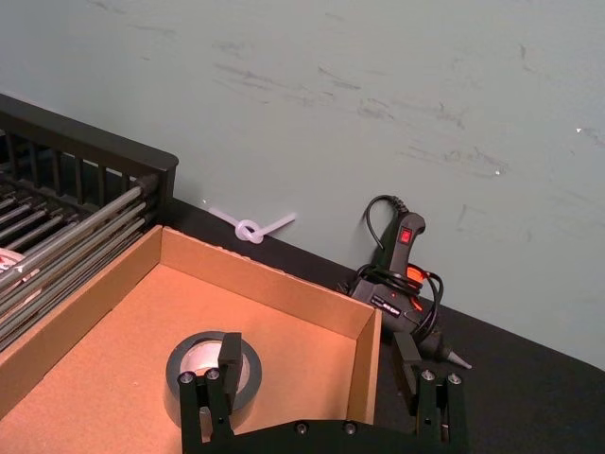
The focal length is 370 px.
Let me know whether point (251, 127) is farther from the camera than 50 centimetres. no
